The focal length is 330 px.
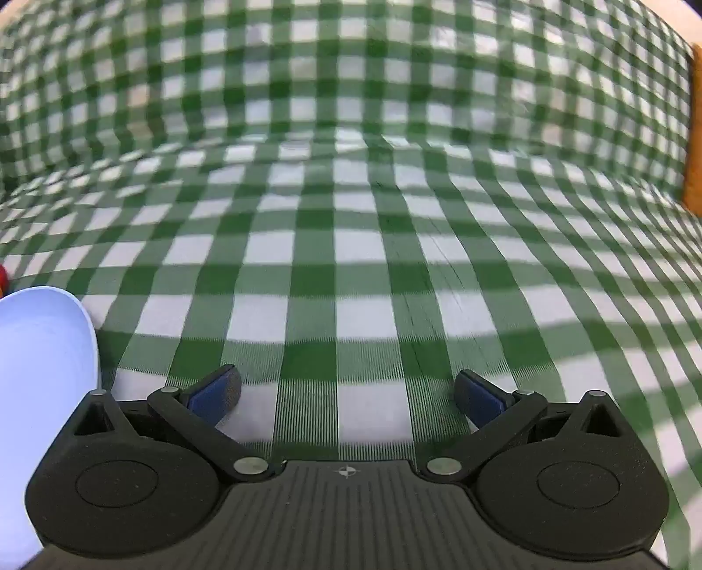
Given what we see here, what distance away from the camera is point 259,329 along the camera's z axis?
0.181 metres

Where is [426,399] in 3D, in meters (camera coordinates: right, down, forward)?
(0.037, 0.051, 0.148)

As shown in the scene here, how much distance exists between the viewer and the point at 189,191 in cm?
29.1

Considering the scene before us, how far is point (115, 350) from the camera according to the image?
0.160 meters

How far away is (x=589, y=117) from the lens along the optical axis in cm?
35.4

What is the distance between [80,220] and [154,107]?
0.644 feet

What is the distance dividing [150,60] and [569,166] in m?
0.597

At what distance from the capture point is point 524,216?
0.270 meters

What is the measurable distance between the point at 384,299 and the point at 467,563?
0.542 ft

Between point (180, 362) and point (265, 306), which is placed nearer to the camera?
point (180, 362)

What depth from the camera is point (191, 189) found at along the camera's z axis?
0.293 meters

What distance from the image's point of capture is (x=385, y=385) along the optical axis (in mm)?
155

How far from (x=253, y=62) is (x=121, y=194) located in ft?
0.766

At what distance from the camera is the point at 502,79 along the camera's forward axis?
1.123 ft

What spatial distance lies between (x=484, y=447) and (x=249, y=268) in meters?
0.184

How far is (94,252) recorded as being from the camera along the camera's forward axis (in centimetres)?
22.9

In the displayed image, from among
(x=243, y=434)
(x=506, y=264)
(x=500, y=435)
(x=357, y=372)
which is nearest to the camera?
(x=500, y=435)

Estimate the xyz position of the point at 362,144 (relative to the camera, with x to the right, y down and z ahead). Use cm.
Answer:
(1.7, -17.4, 35.5)

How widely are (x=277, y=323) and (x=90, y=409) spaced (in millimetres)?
123

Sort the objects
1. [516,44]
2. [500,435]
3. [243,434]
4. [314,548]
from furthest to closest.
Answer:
[516,44] → [243,434] → [500,435] → [314,548]

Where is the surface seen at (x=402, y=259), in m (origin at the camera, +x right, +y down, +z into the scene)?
(0.036, -0.023, 0.218)

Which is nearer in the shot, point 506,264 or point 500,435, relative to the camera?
point 500,435

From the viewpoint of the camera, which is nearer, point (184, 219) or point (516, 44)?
point (184, 219)
